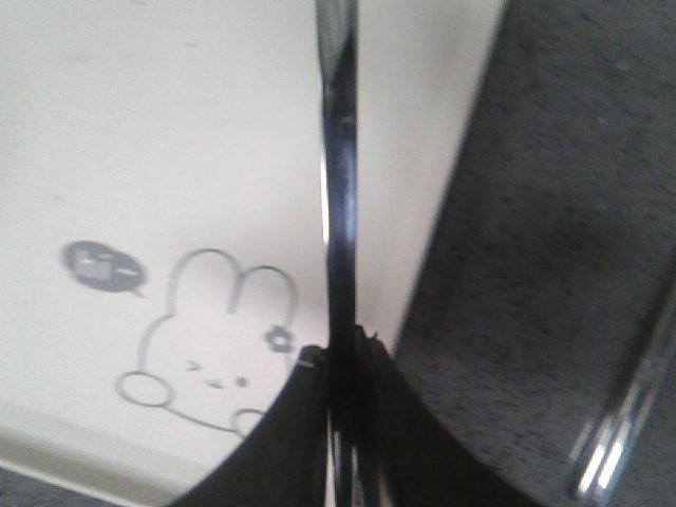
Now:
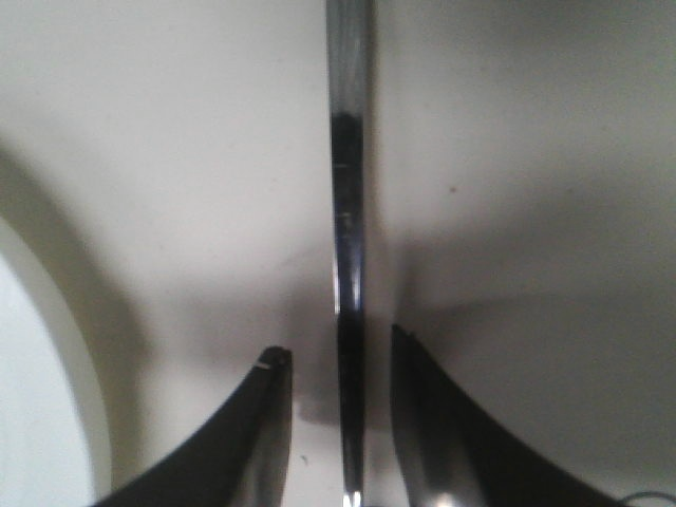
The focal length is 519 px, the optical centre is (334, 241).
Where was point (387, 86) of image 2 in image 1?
out of view
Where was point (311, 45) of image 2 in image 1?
out of view
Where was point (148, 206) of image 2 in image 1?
out of view
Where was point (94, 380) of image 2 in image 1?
out of view
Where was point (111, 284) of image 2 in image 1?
out of view
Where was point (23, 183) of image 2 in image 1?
out of view
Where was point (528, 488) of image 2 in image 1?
on the gripper
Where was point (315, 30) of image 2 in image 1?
out of view
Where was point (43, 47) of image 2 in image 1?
out of view
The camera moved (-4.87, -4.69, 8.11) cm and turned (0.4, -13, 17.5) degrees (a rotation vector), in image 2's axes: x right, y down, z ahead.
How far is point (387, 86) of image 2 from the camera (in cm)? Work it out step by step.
In image 1: out of view, so can't triangulate
Estimated depth ~ 11.7 cm
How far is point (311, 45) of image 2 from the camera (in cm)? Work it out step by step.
In image 1: out of view, so can't triangulate
Estimated depth ~ 11.9 cm
